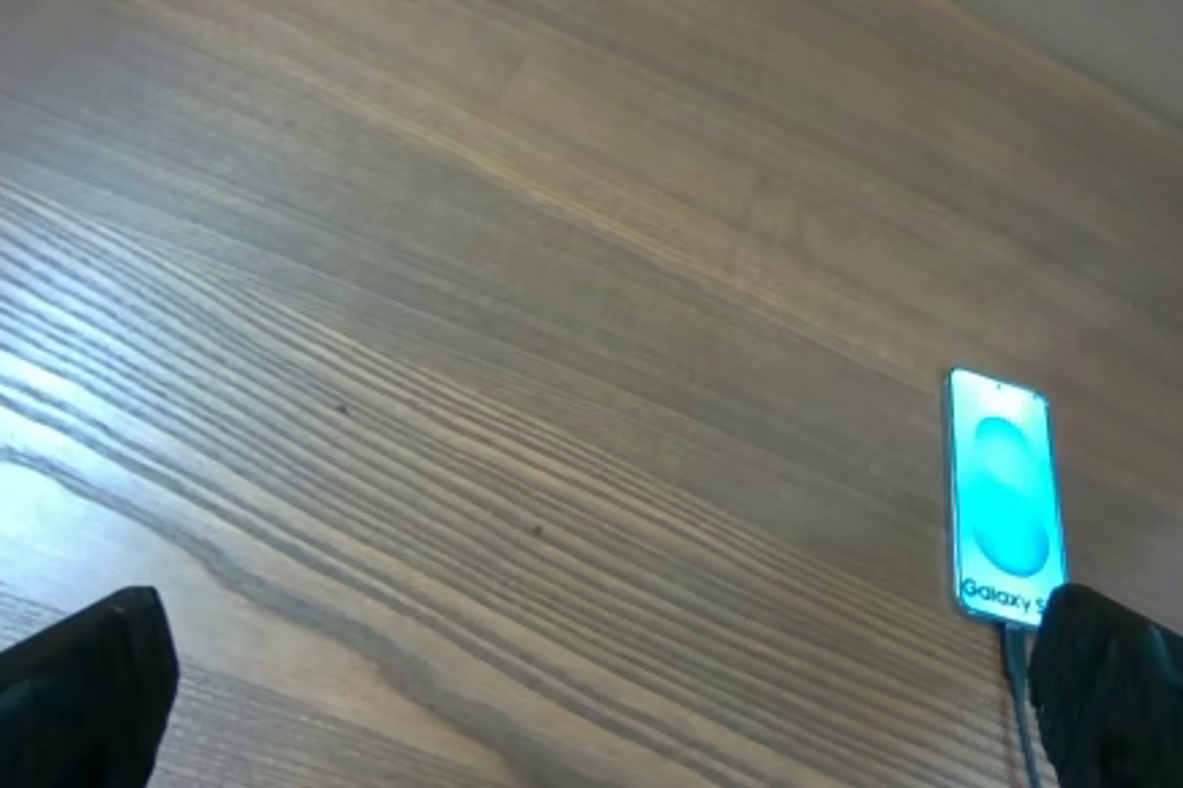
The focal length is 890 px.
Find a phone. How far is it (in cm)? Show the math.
Position in the image: (1004, 508)
Opposite edges: (1000, 383), (1011, 623)
Apparent size = sqrt((1011 - 1000)^2 + (623 - 383)^2) = 240 px
Real size ≈ 13.8 cm
Depth = focal length * real size / apparent size = 890 * 13.8 / 240 = 51.2 cm
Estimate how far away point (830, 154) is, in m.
0.586
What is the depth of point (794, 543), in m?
0.441
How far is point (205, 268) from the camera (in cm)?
40.8
